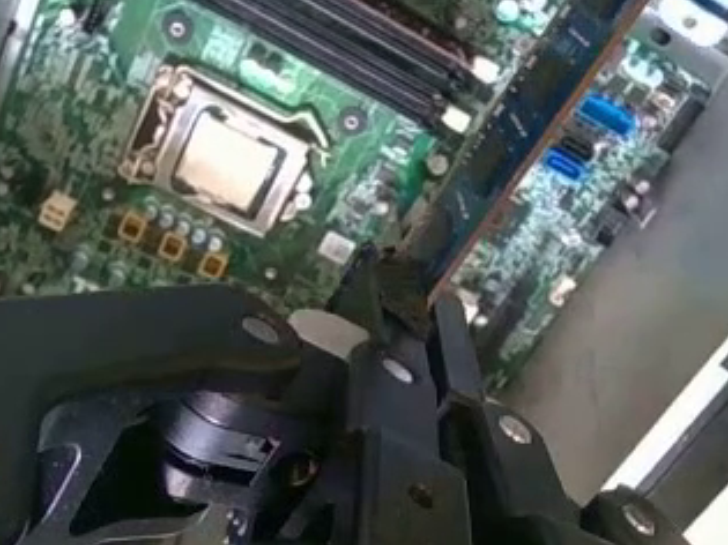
What's nearer the camera in this picture, pixel 440,361 or pixel 706,382? Use a full sentence. Of pixel 440,361 and pixel 706,382, the lower depth value goes to pixel 440,361.
Based on this photo, what's the distance between the ram at 567,58 and pixel 296,409 in m? Use a full sentence. Between the ram at 567,58 and pixel 296,409, the distance is 0.074m.
Tell me how far into the scene the ram at 567,58 sits, measured from the camera. (Unit: m) Use a full sentence. The distance between the camera and the ram at 567,58 comes out to 0.149m.
How far from the camera would you say pixel 680,250 is in m? Use a full sentence. The image puts pixel 680,250 at a depth of 0.337m.
camera to pixel 296,409 distance pls
(Unit: m) Use a full sentence. Pixel 296,409 lies at roughly 0.114m from the camera.
How far is pixel 444,132 from me, looking through this camera in m? Use a full sentence. Pixel 444,132 has a depth from the camera of 0.360m.
Determine whether pixel 77,142 or pixel 139,520 is closer to the camera. Use a full sentence. Comparing how far pixel 77,142 and pixel 139,520 are from the camera, the nearer is pixel 139,520.
